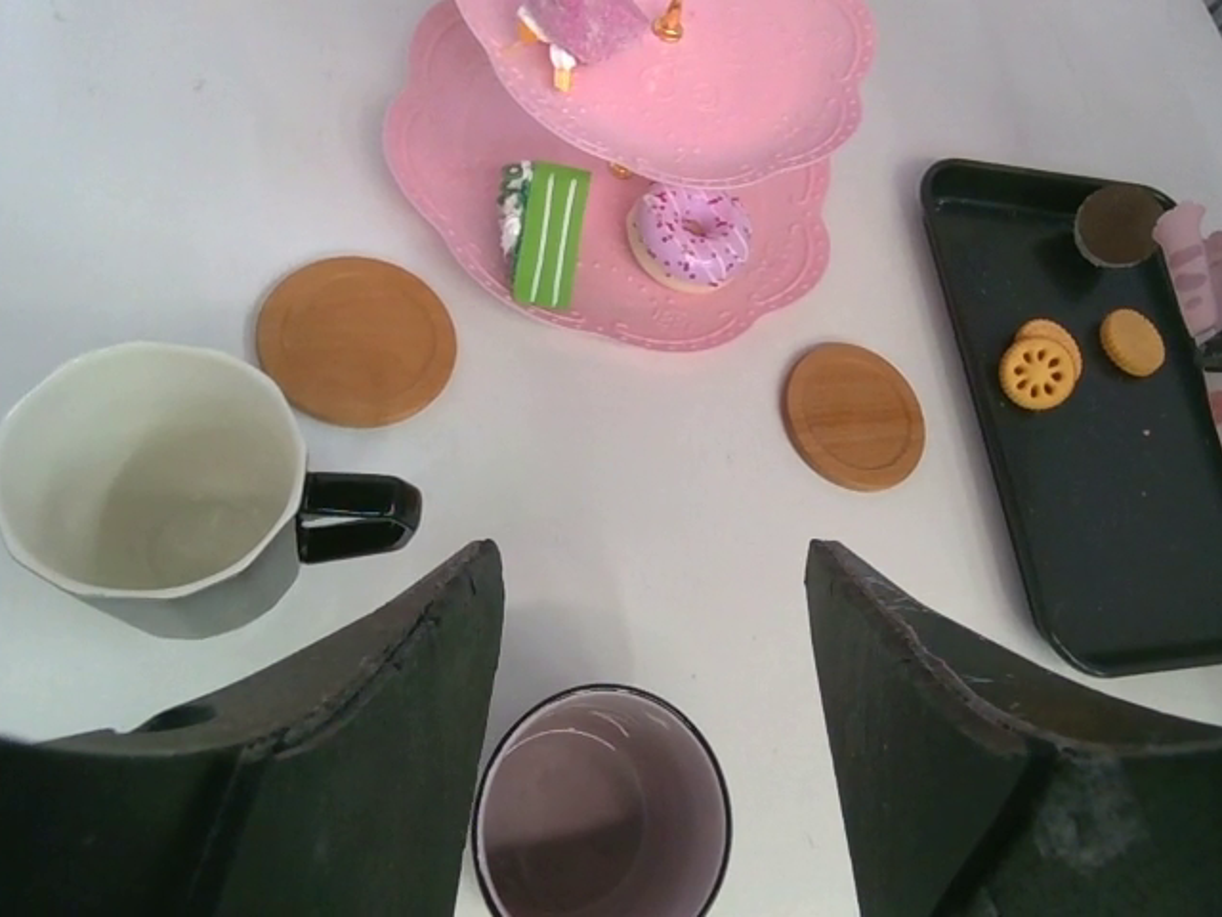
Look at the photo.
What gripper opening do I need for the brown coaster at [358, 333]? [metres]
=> Somewhere near 0.090 m.
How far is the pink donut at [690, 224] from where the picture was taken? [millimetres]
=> It's about 455 mm away.
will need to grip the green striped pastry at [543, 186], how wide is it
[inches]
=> That'd be about 1.5 in.
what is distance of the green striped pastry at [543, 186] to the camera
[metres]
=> Looks like 0.404 m.
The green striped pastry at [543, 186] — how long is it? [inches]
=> Approximately 2.7 in.
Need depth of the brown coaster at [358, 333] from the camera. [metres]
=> 0.392 m or so.
